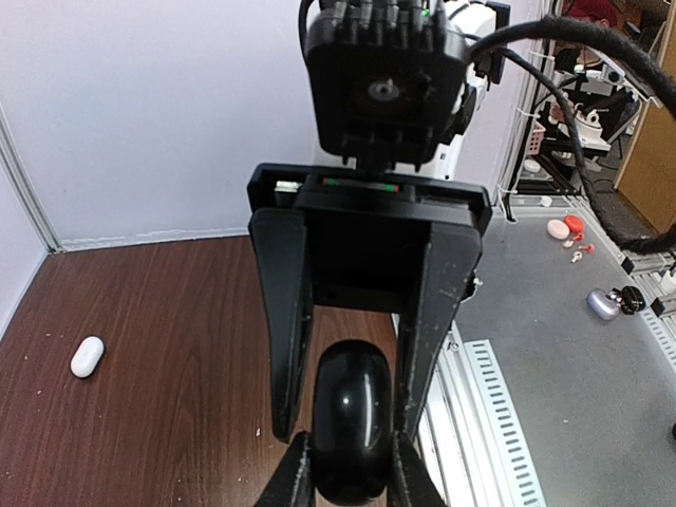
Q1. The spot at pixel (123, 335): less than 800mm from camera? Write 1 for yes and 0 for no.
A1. 1

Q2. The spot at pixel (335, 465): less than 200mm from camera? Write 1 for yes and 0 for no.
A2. 1

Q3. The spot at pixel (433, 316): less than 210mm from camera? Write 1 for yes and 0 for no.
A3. 1

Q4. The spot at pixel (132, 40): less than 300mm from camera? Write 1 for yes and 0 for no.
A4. 0

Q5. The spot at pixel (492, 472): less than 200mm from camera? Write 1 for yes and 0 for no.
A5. 0

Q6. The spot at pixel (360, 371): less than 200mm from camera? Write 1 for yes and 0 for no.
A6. 1

